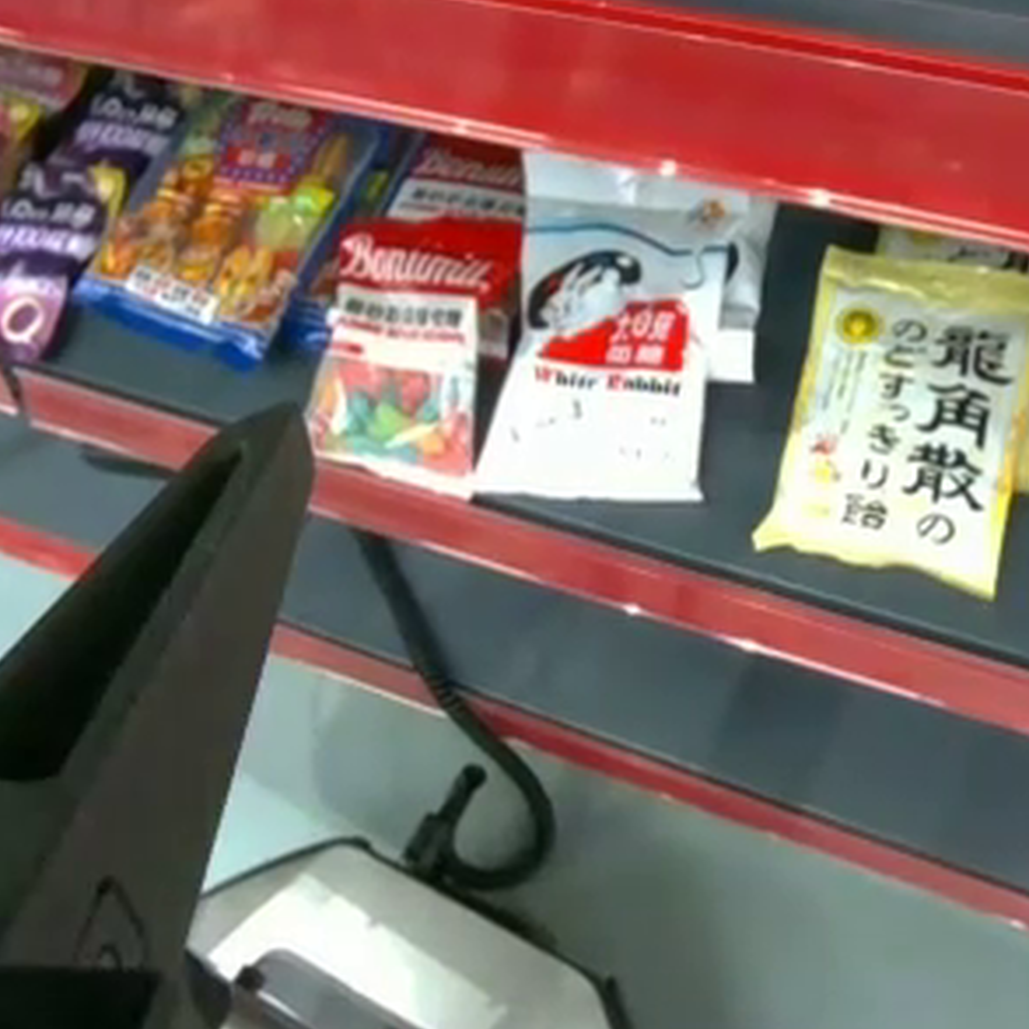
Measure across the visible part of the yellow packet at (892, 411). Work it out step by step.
Actual size ≈ 12.3 cm
Endpoints: (802, 388), (1016, 444)
Apparent size = sqrt((1016 - 802)^2 + (444 - 388)^2) = 221 px
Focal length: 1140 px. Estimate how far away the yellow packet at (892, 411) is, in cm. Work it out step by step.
Distance = focal length * actual size / apparent size = 1140 * 12.3 / 221 = 63.4 cm
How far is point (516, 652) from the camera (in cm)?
108.7
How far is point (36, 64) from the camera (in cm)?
90.4
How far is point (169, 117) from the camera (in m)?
0.846
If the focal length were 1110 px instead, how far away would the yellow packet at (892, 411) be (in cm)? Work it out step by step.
Distance = focal length * actual size / apparent size = 1110 * 12.3 / 221 = 61.8 cm
